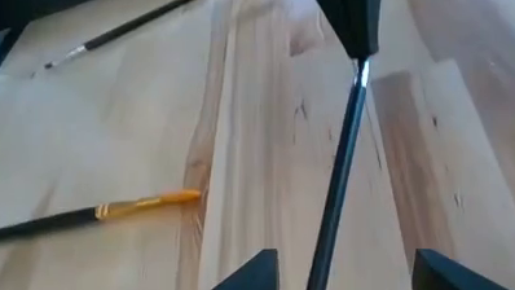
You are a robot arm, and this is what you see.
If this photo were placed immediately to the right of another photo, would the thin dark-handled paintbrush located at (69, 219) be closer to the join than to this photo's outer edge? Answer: yes
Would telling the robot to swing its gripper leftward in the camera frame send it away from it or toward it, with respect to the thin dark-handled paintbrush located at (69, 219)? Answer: toward it
